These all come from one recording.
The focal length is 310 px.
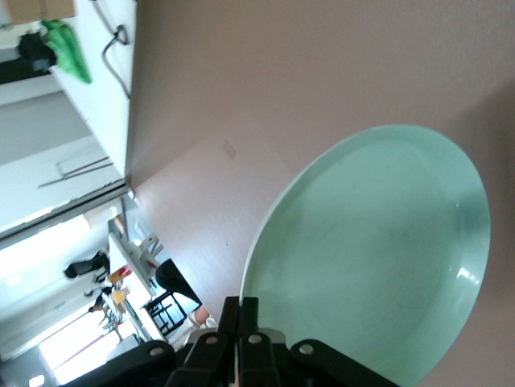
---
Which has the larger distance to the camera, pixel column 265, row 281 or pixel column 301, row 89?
pixel column 301, row 89

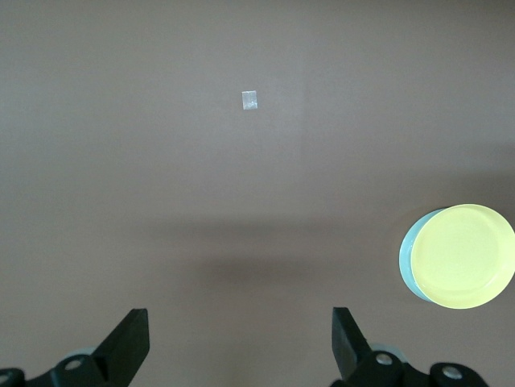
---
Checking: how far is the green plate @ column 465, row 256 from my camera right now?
around 54.6 cm

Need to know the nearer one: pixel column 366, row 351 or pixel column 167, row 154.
pixel column 366, row 351

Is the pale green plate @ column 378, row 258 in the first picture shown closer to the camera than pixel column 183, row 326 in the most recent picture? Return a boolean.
true

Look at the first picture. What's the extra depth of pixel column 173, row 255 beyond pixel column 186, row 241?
around 17.1 cm

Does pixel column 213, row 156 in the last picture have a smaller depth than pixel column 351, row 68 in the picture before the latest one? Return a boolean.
false

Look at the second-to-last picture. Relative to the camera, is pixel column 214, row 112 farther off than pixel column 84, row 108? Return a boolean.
false

